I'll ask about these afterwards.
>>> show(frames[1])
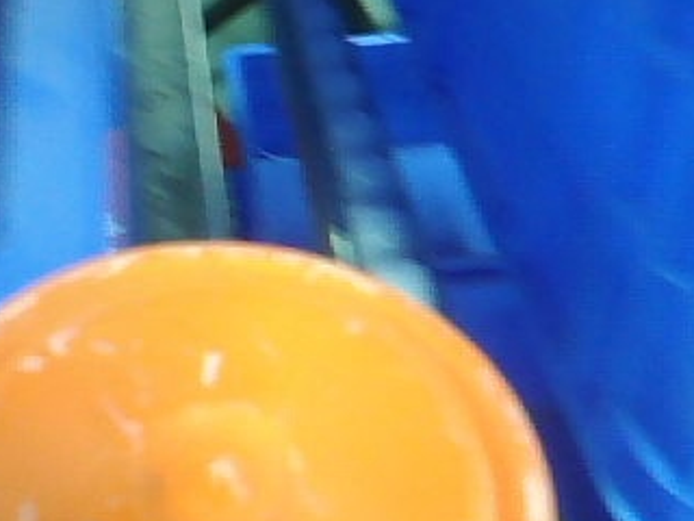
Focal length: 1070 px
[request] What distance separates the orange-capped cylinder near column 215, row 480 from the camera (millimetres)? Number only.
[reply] 77
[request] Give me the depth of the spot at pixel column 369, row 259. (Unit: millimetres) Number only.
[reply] 424
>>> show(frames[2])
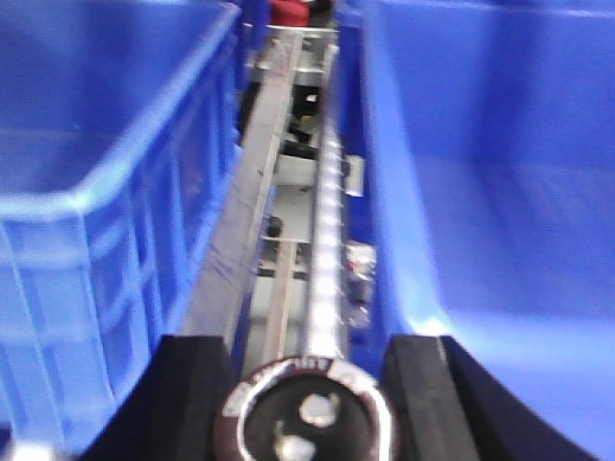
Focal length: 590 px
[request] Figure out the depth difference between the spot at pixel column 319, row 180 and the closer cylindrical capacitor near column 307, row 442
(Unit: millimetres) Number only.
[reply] 571
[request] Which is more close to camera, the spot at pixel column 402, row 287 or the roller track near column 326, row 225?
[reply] spot at pixel column 402, row 287
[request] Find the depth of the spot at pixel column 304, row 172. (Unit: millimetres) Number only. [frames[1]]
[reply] 497
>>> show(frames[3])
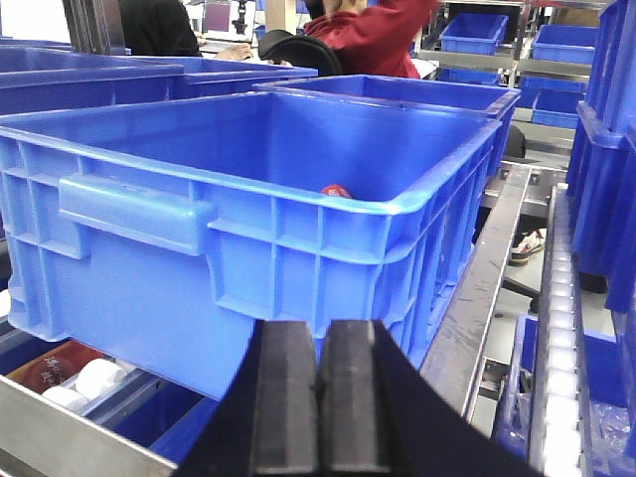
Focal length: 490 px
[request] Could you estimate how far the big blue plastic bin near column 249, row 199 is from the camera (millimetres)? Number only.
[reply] 254
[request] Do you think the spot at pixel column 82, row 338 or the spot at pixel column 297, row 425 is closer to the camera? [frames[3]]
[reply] spot at pixel column 297, row 425
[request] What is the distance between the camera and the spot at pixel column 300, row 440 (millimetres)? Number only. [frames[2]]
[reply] 85
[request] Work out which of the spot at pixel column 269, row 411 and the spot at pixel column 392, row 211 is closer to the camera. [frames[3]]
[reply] spot at pixel column 269, row 411
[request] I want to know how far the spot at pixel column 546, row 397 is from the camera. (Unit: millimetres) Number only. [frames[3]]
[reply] 397
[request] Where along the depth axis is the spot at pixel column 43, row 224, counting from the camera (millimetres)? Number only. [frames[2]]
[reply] 257
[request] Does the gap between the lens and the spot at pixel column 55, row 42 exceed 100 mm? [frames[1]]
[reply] yes
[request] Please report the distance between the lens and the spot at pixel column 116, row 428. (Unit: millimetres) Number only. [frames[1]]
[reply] 79
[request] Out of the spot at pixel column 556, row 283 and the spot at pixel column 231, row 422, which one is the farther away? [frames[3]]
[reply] spot at pixel column 556, row 283
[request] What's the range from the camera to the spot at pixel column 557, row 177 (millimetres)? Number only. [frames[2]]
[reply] 626
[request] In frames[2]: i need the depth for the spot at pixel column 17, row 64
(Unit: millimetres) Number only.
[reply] 639
